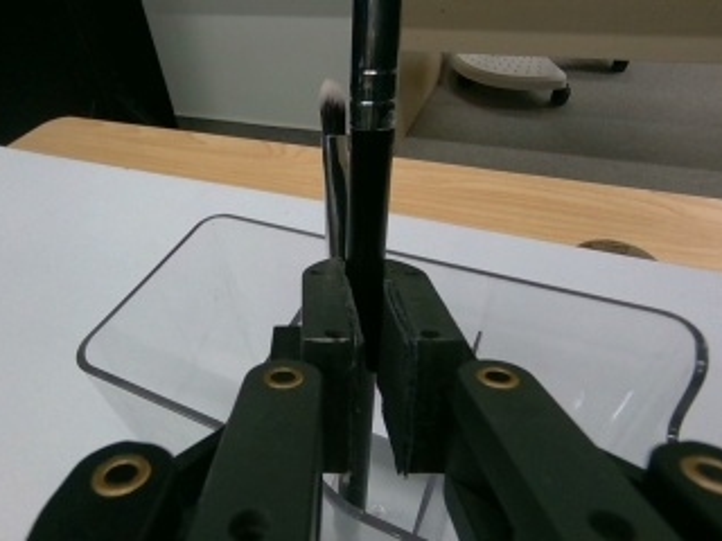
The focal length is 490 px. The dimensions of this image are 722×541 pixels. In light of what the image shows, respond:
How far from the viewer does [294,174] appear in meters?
0.384

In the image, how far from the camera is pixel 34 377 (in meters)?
0.230

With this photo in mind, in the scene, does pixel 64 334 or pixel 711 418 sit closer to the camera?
pixel 711 418

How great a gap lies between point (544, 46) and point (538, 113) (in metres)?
0.454

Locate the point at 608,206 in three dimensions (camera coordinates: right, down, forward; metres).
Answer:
(0.159, -0.042, 0.332)

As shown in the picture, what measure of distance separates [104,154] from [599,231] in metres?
0.408

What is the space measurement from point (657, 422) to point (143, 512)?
10.7 centimetres

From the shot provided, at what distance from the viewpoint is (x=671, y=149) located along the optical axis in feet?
4.675

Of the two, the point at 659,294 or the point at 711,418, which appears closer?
the point at 711,418

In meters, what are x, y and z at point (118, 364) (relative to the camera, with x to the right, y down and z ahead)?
(-0.062, 0.024, 0.120)

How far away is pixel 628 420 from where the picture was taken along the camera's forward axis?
4.83 inches

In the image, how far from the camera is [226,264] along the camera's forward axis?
0.152m

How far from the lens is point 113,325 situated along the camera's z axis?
11.8 centimetres

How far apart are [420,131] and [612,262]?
4.603 feet

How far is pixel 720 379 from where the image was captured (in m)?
0.213

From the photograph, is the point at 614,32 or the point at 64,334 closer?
the point at 64,334

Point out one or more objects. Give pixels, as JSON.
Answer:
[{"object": "slim black-handled makeup brush", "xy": [371, 145]}]

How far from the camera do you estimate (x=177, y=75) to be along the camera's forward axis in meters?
1.513
